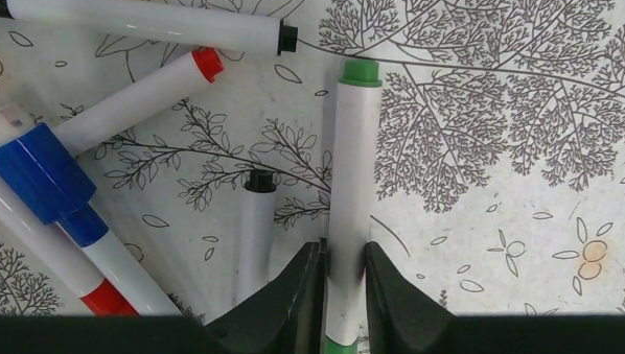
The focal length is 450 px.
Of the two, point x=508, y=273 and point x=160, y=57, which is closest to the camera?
point x=160, y=57
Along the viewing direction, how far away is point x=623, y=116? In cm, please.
14.2
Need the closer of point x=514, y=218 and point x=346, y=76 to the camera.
point x=346, y=76
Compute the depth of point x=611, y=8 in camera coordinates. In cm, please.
13.2
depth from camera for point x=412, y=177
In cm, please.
14.6
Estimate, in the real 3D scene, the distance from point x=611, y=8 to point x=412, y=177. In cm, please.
8.0
